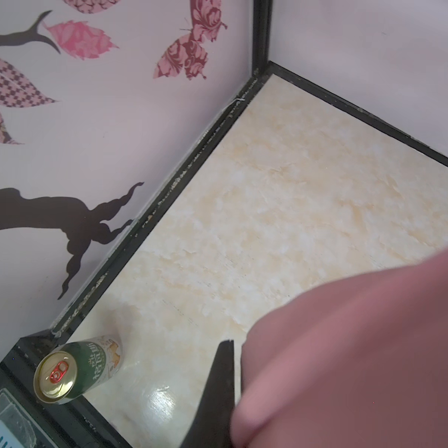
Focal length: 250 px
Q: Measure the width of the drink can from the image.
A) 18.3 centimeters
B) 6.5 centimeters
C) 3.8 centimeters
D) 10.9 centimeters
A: B
